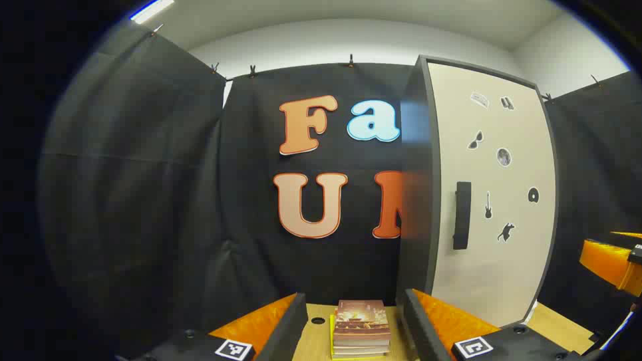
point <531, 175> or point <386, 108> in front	point <531, 175>
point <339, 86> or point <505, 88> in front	point <505, 88>
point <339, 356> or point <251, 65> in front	point <339, 356>
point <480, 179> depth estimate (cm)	35.1
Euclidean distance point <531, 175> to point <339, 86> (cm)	91.5
